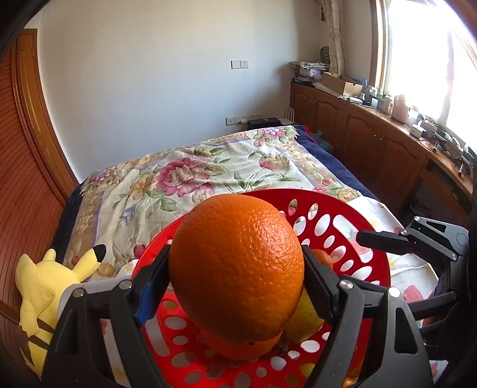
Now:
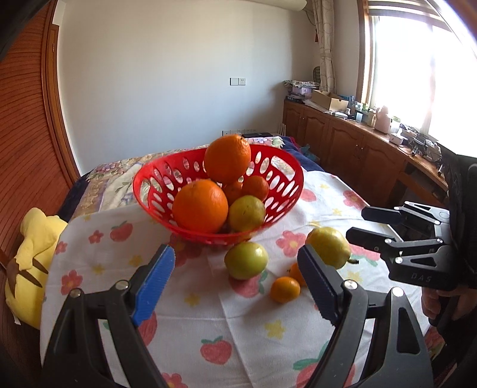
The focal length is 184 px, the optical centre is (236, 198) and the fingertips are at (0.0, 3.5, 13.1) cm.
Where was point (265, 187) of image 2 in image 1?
[329, 263]
